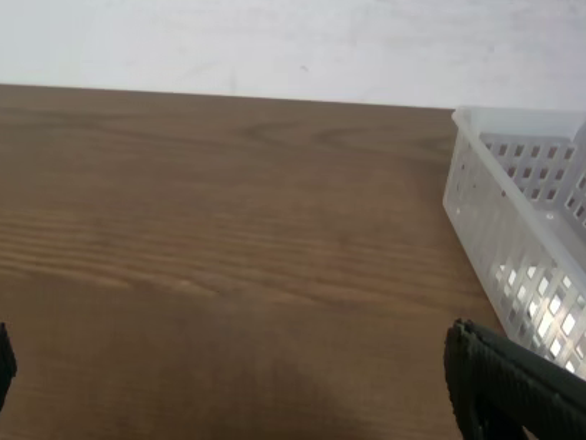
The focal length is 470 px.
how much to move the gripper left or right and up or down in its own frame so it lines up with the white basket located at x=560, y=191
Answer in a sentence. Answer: You'd move 29.5 centimeters to the right and 11.4 centimeters down.
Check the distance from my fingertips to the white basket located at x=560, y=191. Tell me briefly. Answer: Roughly 43.0 centimeters.
